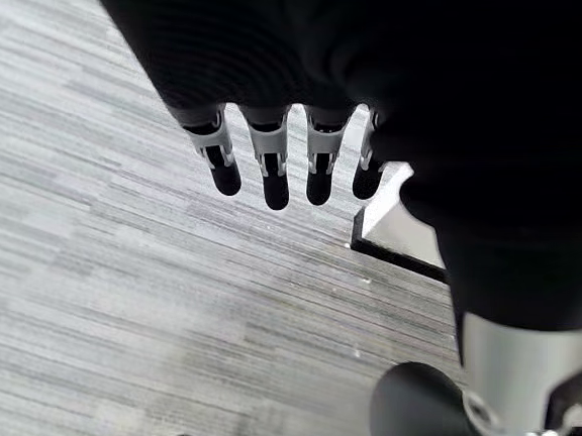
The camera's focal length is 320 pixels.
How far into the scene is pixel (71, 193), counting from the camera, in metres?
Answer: 0.59
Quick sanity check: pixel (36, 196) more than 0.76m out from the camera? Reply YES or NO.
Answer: NO.
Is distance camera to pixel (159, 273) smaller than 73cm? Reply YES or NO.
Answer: YES.
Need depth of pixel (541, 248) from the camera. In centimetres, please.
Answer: 6
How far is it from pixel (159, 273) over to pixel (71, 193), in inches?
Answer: 9
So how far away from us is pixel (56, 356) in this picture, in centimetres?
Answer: 47
